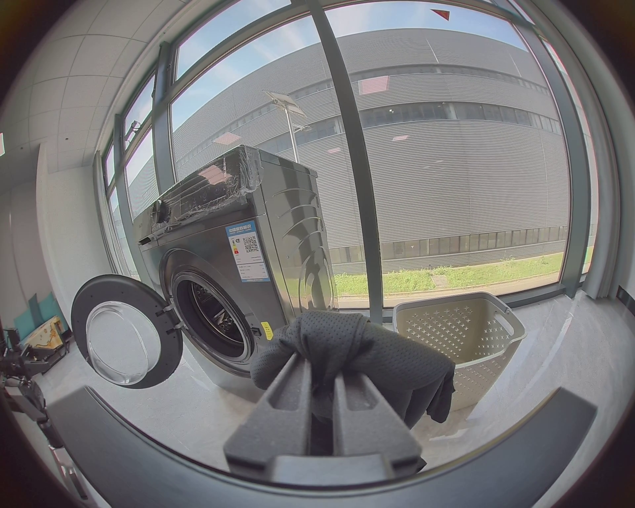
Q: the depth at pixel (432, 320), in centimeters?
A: ~52.7 cm
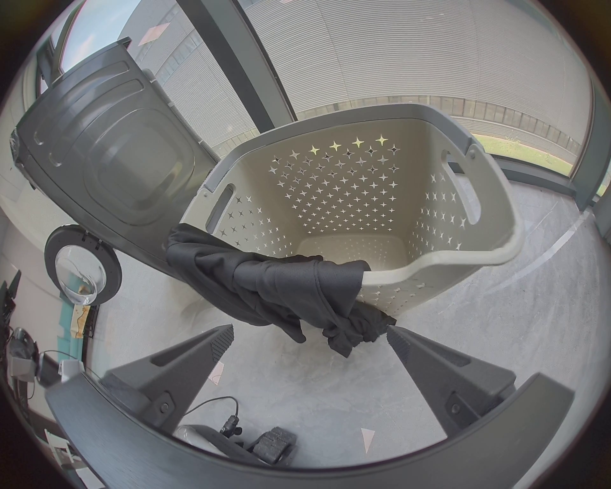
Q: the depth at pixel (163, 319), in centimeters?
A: ~63.6 cm
